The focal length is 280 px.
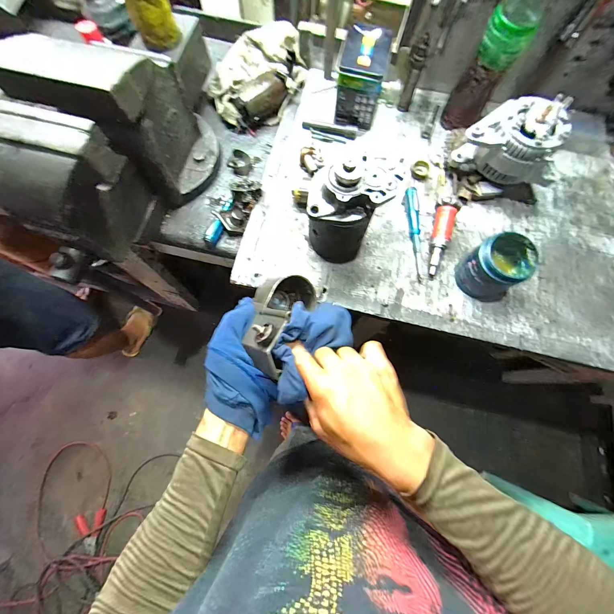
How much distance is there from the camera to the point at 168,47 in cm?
53.7

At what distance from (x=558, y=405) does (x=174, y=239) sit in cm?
196.5

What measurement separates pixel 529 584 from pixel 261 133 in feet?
2.76

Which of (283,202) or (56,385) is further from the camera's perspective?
(56,385)

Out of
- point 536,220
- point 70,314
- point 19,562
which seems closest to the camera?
point 536,220

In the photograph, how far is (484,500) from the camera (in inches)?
8.80

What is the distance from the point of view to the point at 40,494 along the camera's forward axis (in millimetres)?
1244

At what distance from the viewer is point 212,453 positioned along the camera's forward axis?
0.998ft

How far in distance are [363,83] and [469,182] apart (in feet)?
0.97

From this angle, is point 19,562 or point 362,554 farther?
point 19,562

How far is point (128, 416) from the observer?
1.29 m

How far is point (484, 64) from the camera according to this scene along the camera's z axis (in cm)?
52.6

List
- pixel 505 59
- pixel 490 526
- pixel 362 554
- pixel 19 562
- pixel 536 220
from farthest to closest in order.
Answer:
pixel 19 562, pixel 536 220, pixel 505 59, pixel 362 554, pixel 490 526

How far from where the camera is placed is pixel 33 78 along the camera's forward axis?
0.39 meters

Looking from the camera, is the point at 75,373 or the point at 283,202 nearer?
the point at 283,202

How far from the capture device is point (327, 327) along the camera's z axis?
0.32m

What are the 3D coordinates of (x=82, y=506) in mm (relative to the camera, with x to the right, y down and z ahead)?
(-958, 849, 1200)

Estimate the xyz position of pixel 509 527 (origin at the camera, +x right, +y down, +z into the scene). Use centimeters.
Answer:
(15.4, 16.8, 21.4)

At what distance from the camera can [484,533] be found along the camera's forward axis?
21.3cm

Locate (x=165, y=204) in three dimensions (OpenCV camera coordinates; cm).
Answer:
(-29.9, -21.7, 59.4)

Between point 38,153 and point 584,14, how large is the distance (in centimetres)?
86.6

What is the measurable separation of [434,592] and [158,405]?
1.41 m

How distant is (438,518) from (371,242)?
0.47m
